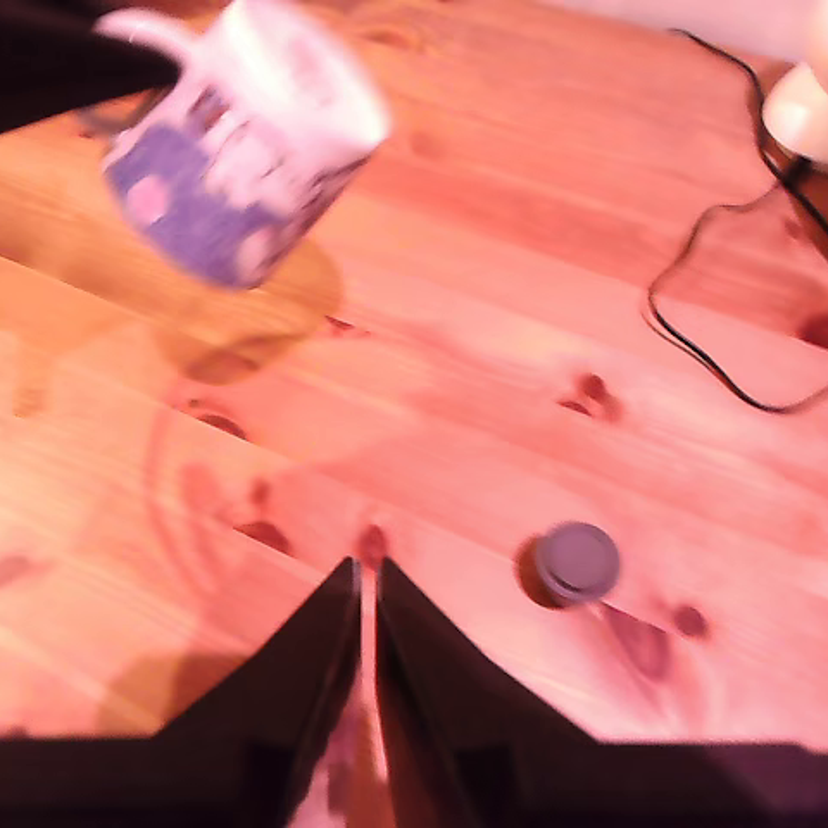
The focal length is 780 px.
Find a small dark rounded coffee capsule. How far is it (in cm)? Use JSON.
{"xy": [575, 556], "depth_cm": 34.3}
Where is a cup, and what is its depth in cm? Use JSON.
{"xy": [271, 116], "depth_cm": 27.0}
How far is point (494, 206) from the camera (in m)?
0.49
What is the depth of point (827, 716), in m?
0.34
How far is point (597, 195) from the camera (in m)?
0.49
